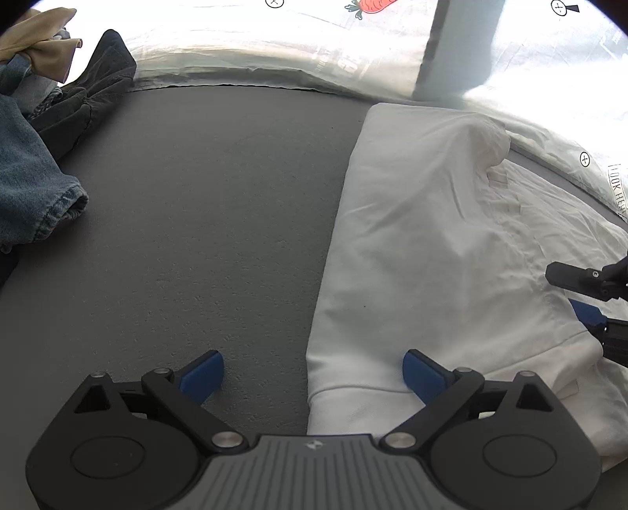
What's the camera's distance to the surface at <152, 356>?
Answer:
15.1 centimetres
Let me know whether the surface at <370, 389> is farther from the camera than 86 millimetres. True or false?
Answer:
true
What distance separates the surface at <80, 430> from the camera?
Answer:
5.0 centimetres
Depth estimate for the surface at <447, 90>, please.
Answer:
31.6 centimetres
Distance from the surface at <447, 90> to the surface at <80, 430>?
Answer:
48.5 centimetres
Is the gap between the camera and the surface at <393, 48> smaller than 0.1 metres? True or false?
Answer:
false
